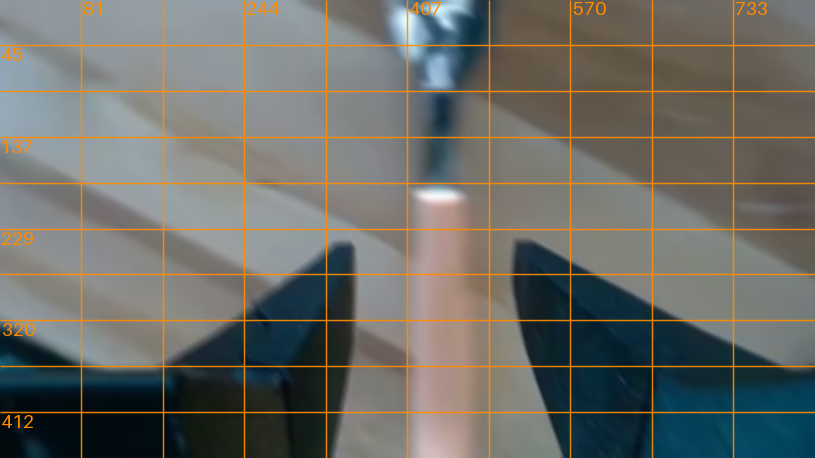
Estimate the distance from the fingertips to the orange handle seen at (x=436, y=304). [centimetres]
4.9 cm.
